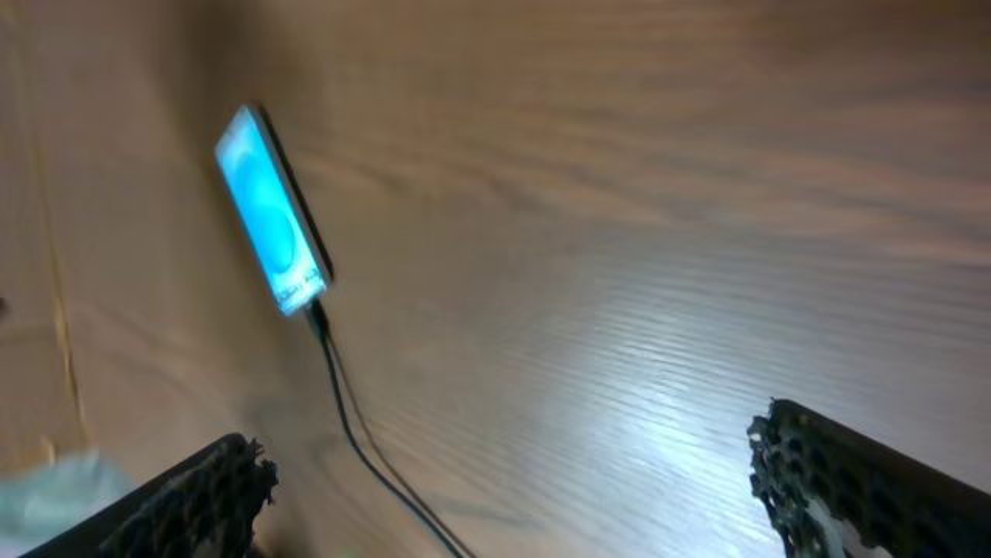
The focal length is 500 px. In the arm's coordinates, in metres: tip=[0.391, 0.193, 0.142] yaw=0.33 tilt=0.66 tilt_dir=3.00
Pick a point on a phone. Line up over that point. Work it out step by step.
Phone: at (253, 161)
Where the gripper would land: (689, 315)
Error right in the picture ≈ -0.311 m
Error up in the picture ≈ 0.077 m
Picture right, in the arm's axes = (cos(yaw), sin(yaw)) = (cos(0.33), sin(0.33)) = (0.946, 0.324)
Picture up, in the arm's axes = (-sin(yaw), cos(yaw)) = (-0.324, 0.946)
Move = error right × picture right + error up × picture up = -0.311 × (0.946, 0.324) + 0.077 × (-0.324, 0.946) = (-0.319, -0.028) m
Target = tip + move = (0.391, 0.193) + (-0.319, -0.028) = (0.072, 0.165) m
Distance to move = √((-0.319)² + (-0.028)²) = 0.320 m
Lined up before the move (within 0.02 m)? 0.320 ≥ 0.02, so no
